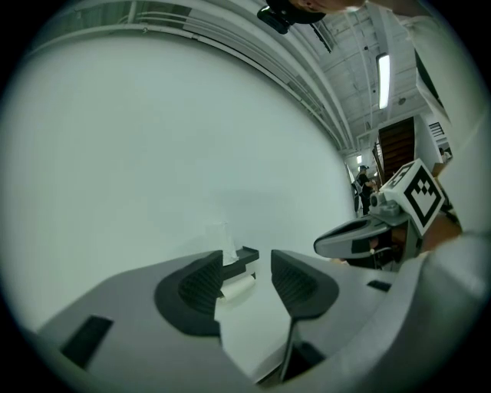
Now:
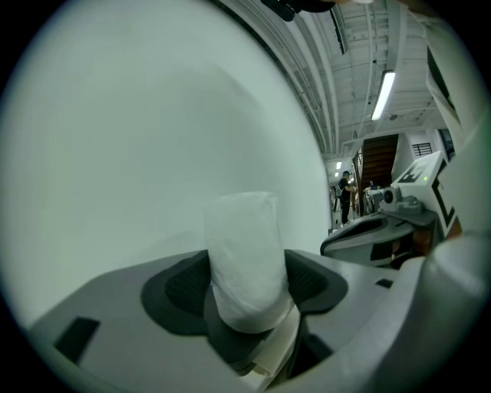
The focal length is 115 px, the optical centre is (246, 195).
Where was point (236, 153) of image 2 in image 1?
[225, 194]
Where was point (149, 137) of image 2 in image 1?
[183, 200]
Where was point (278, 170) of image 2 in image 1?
[263, 193]
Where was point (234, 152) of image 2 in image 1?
[224, 194]
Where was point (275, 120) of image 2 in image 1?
[262, 151]
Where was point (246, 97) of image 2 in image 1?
[232, 148]
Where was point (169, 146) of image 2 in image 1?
[192, 202]
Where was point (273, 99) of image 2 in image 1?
[261, 129]
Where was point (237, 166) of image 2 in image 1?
[226, 201]
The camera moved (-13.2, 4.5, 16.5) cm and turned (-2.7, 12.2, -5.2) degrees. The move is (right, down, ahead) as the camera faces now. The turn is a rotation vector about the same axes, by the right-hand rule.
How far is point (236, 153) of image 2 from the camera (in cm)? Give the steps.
Same point in image 1: (225, 194)
Lens distortion: small
Without the rotation = (225, 194) rotated by (2.7, -12.2, 5.2) degrees = (199, 185)
Parallax in x = 199 - 236 = -37 px
Pixels from centre = 199 - 246 = -47 px
Depth = (focal length * move right - pixels from centre * move ahead) / parallax = (115 * (-13.2) - (-47) * 16.5) / (-37) = (-1518 - (-775.5)) / (-37) = -742.5 / (-37) = 20.1 cm
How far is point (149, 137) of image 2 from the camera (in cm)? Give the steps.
Same point in image 1: (183, 200)
Lens distortion: too large to triangulate
Depth ~ 9.6 cm
